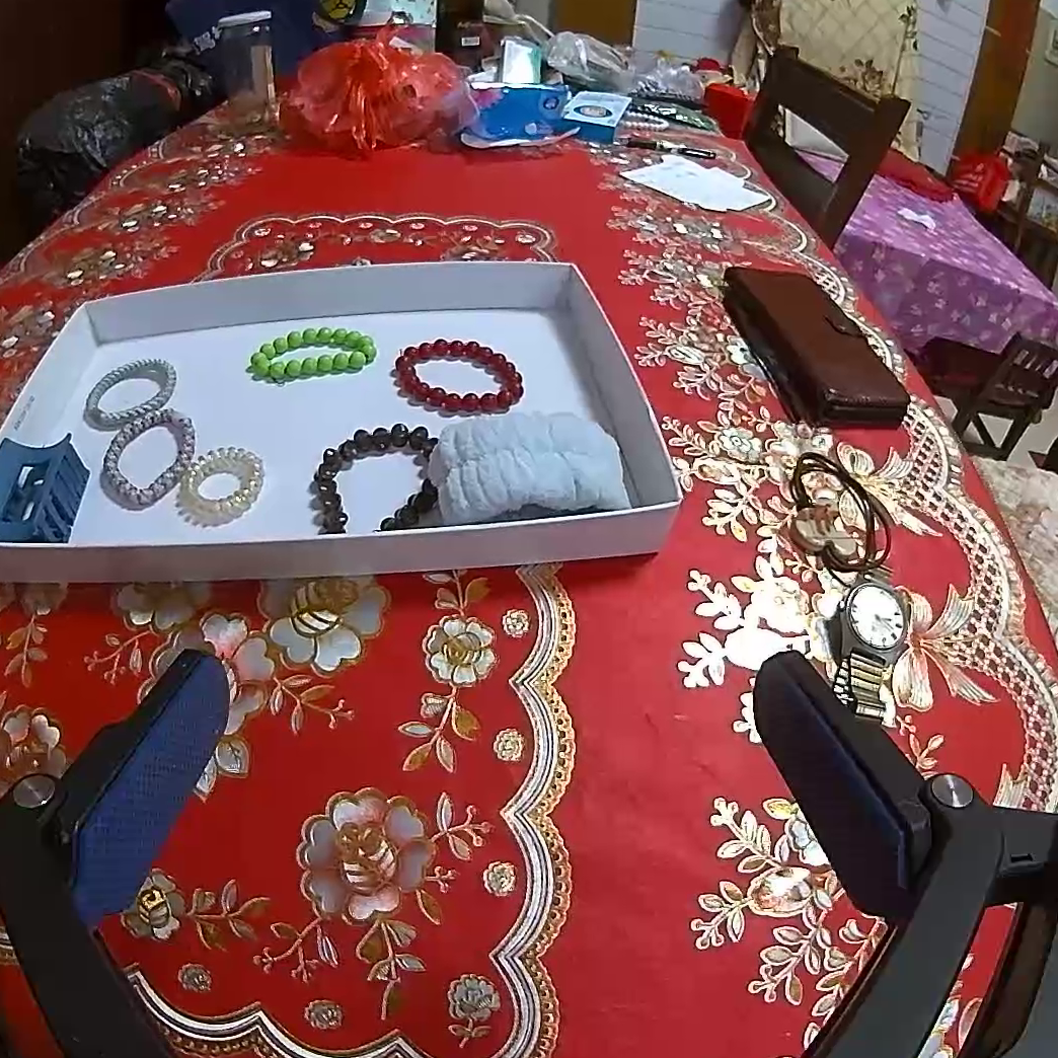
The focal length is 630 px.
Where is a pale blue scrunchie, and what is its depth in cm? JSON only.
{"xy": [496, 465], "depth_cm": 24.3}
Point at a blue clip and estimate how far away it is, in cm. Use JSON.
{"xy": [28, 497], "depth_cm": 25.6}
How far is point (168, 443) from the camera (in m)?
0.31
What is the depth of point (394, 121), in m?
0.65
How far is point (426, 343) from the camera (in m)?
0.38
